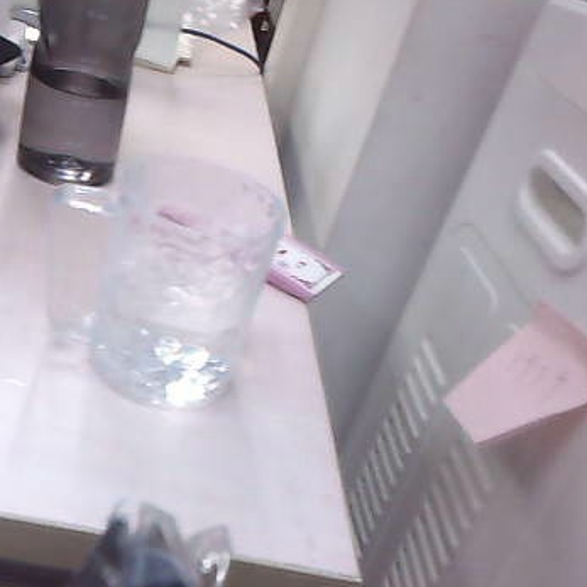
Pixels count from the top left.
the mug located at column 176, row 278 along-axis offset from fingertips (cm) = 21.8
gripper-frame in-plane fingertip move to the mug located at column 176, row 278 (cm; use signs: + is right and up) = (-0.5, -9.7)
